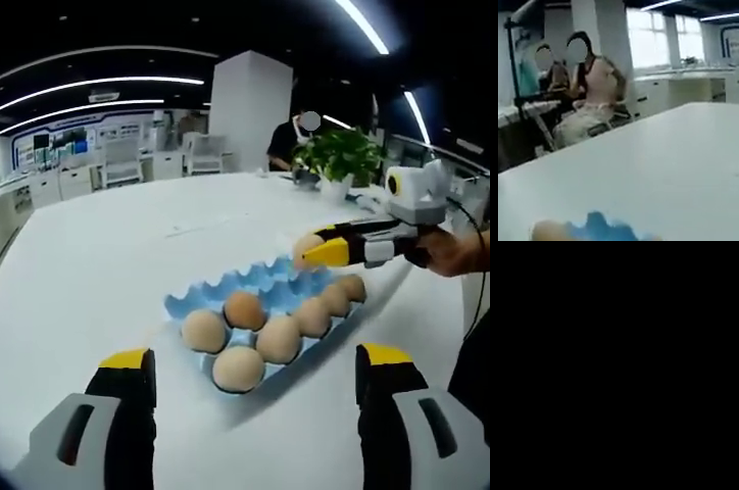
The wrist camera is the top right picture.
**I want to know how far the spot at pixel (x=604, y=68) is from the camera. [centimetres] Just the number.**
208.1

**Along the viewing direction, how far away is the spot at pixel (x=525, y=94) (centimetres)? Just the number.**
172.6

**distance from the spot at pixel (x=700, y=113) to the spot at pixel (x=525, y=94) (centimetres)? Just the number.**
132.2

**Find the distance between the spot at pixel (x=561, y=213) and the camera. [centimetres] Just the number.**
33.9

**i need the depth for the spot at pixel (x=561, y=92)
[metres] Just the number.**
2.264

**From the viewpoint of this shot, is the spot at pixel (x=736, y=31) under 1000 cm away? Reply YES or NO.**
YES

